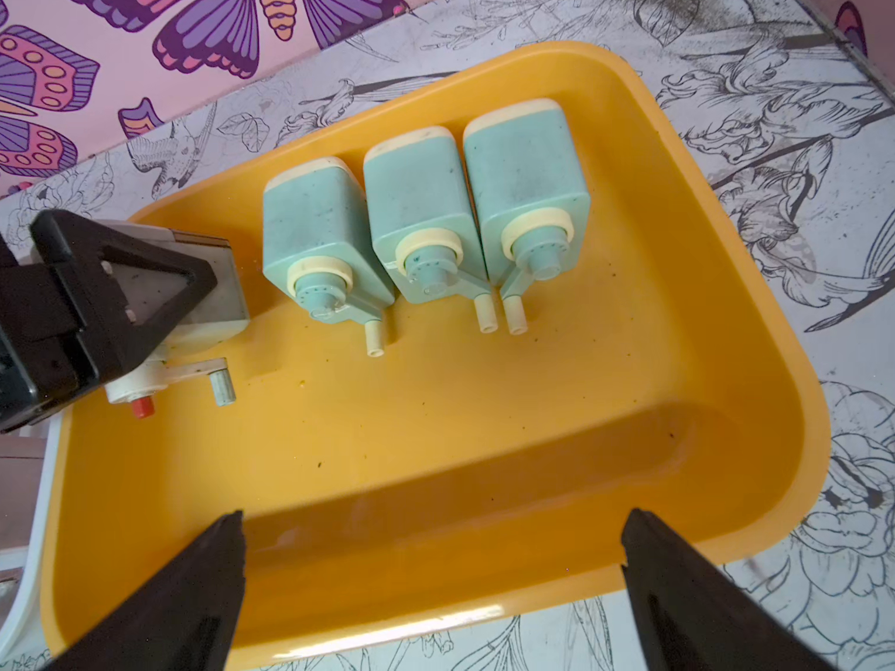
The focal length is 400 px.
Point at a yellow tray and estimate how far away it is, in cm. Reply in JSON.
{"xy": [437, 501], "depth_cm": 22.6}
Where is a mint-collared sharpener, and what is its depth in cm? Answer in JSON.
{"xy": [519, 150], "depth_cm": 19.5}
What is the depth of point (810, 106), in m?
0.250
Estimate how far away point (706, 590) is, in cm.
7.0
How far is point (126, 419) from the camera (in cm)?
24.9
